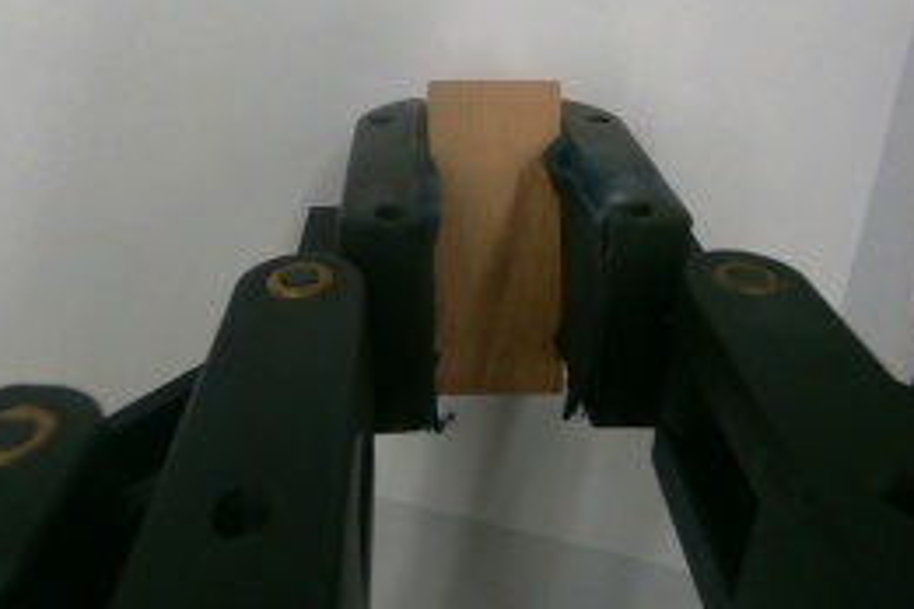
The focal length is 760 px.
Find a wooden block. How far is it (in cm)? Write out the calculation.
Pixel: (492, 120)
Endpoints: (493, 81), (497, 389)
Apparent size = √((497 - 493)² + (389 - 81)²) = 308 px
Physical size ≈ 4.0 cm
Depth = focal length × physical size / apparent size = 760 × 4.0 / 308 = 9.9 cm
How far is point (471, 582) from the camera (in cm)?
10.9
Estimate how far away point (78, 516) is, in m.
0.06
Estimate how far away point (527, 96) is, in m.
0.10
